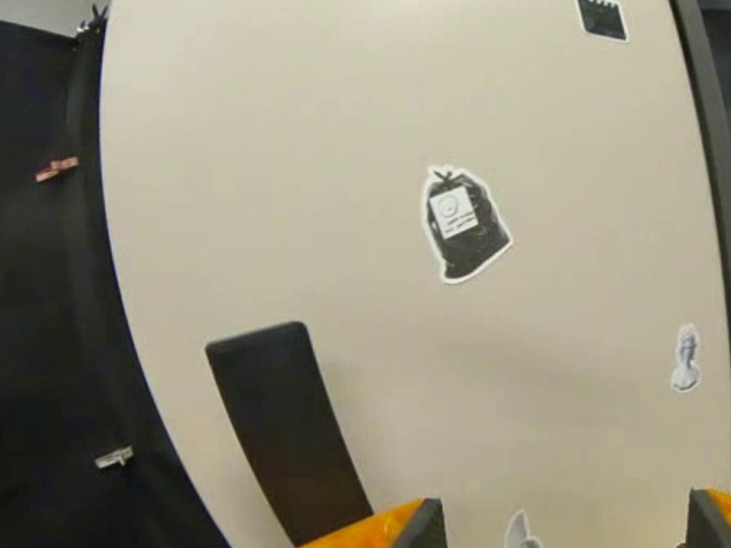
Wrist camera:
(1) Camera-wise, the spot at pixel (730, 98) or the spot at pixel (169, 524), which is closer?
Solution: the spot at pixel (730, 98)
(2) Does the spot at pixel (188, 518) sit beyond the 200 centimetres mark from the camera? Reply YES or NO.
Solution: NO
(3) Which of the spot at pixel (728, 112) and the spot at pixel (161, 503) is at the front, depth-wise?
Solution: the spot at pixel (728, 112)
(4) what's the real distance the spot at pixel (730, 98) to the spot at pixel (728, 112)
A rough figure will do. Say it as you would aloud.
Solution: four centimetres
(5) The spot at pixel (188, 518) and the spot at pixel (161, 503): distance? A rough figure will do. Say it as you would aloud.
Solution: seven centimetres
